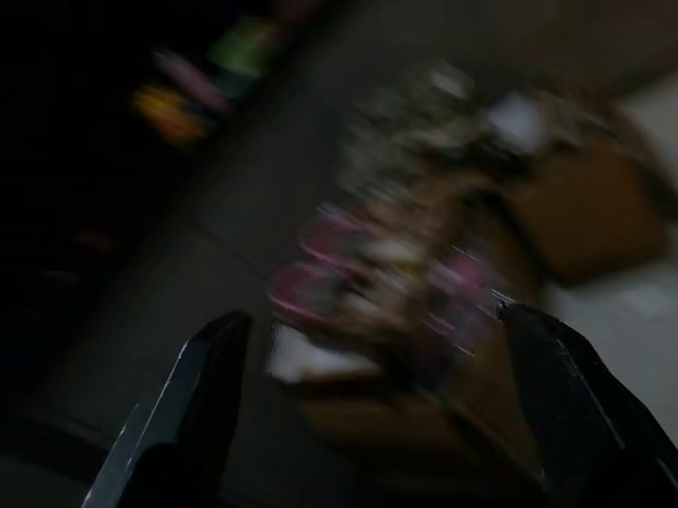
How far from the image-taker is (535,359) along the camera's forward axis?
92 mm

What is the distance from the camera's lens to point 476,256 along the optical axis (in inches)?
30.80

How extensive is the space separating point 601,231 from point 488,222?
0.234 m

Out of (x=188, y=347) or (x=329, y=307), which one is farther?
(x=329, y=307)

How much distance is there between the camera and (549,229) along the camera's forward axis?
908 millimetres

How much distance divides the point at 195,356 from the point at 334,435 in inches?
35.40

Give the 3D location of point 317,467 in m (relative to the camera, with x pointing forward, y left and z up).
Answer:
(0.915, 0.045, -0.471)

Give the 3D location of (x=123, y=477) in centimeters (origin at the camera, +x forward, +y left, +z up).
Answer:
(6.1, 3.1, -3.3)

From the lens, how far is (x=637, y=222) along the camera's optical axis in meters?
0.855

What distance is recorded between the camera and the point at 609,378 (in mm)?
76

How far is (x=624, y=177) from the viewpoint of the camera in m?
0.804

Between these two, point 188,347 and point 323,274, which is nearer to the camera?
point 188,347

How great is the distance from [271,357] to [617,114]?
35.15 inches

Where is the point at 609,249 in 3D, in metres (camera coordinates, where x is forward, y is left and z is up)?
(0.903, -0.580, 0.000)

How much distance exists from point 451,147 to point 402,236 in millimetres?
262

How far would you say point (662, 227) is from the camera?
2.808 ft

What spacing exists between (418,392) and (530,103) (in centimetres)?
65.2

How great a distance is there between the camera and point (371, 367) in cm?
77.4

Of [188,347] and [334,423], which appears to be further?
[334,423]

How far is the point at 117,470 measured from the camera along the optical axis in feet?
0.204

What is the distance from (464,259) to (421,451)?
0.387 metres
